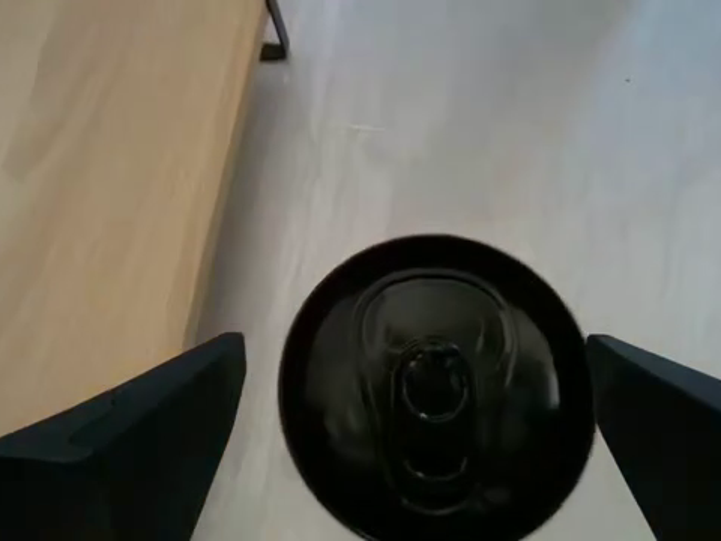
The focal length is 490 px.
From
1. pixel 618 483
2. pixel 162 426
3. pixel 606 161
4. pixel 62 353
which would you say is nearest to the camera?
pixel 162 426

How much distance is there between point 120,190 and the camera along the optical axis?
0.704ft

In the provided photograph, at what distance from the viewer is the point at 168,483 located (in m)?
0.075

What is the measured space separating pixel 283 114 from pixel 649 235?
20.5cm

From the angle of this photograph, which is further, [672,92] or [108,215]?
[672,92]

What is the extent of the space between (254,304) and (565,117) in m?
0.196

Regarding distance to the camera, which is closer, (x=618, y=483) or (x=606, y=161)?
(x=618, y=483)

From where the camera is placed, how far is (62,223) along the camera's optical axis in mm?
212

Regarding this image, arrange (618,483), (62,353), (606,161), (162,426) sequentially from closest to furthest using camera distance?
(162,426)
(62,353)
(618,483)
(606,161)

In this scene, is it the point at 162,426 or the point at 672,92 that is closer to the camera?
the point at 162,426

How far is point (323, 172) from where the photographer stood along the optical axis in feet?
0.866

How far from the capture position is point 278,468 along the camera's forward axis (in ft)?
0.737

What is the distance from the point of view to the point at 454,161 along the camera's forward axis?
0.263m

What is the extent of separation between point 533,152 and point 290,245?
0.140m

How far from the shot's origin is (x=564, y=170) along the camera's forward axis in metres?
0.260

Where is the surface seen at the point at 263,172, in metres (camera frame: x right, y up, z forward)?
(-0.053, 0.054, 0.265)

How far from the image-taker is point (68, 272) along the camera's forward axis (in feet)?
0.674

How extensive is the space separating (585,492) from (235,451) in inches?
6.36

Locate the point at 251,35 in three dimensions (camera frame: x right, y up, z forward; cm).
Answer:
(-5.2, 11.3, 23.2)

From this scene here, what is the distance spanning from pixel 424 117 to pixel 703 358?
18.5 centimetres

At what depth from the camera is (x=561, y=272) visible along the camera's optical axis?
24.5 centimetres

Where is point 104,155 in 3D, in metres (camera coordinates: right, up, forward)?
(-0.117, 0.052, 0.220)

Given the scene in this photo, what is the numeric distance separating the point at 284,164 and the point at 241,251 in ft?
0.177
